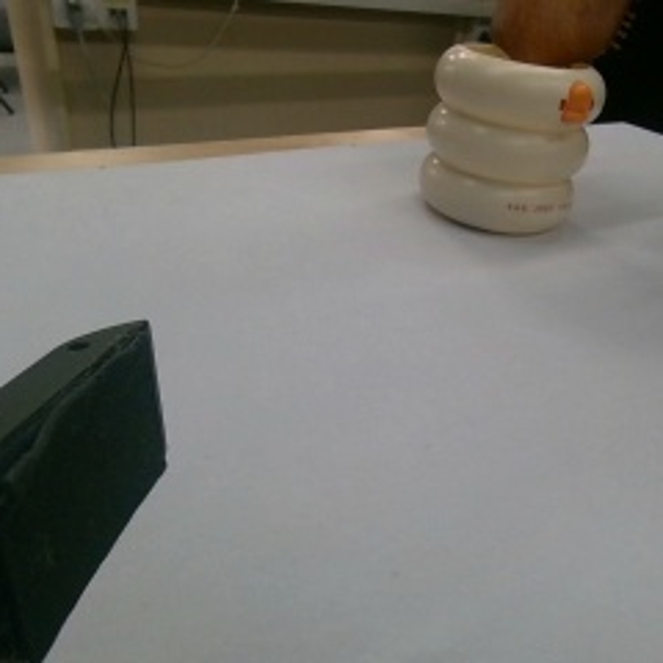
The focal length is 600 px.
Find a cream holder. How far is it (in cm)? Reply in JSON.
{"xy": [515, 109], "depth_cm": 33.2}
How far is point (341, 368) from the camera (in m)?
0.239
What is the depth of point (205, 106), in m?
1.548
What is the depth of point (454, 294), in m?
0.302
